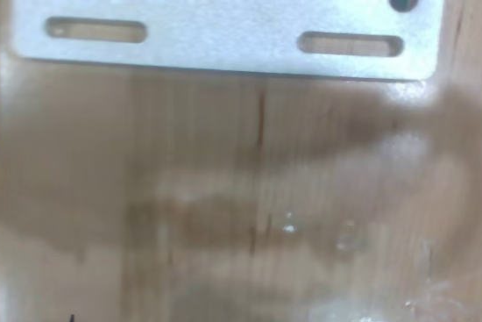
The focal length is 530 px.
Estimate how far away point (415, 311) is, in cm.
17.9
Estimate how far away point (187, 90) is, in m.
0.164
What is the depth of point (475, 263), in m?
0.175
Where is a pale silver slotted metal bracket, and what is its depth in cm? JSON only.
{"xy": [218, 35], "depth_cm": 15.7}
